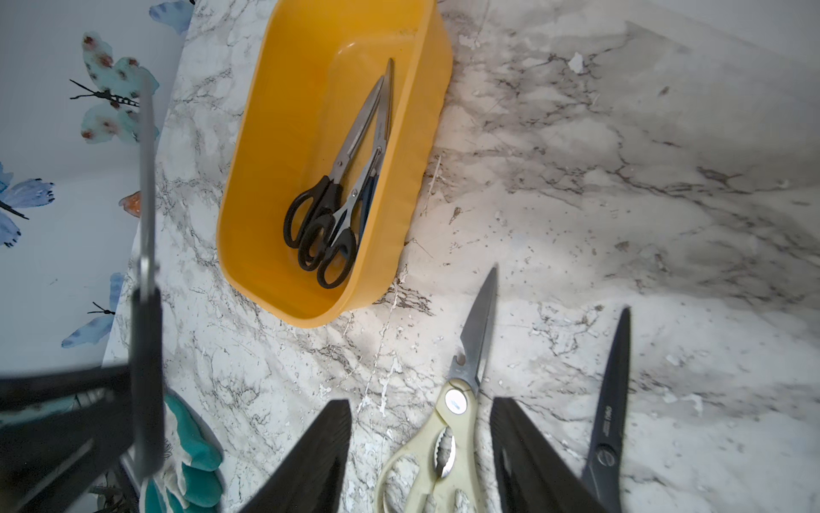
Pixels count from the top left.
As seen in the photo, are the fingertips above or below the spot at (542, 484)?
above
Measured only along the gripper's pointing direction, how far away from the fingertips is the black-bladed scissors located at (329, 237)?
15.8 centimeters
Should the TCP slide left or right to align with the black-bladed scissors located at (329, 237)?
left
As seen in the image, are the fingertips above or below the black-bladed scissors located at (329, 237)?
below
